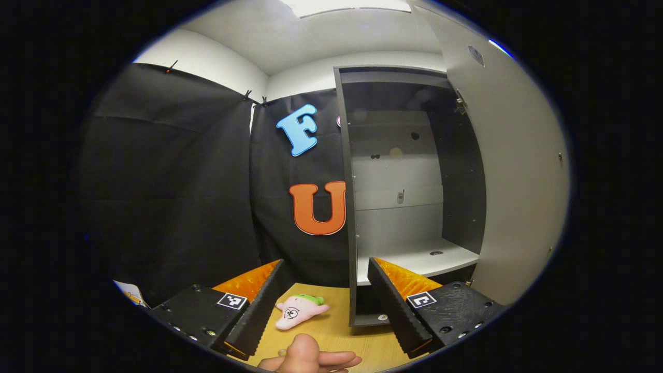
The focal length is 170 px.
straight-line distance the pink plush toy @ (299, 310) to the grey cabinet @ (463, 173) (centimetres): 80.8
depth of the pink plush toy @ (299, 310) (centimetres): 45.6
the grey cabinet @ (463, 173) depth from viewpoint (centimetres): 39.9
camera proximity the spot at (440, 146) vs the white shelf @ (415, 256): white shelf @ (415, 256)
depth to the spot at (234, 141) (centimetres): 82.9
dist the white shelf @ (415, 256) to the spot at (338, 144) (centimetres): 74.5
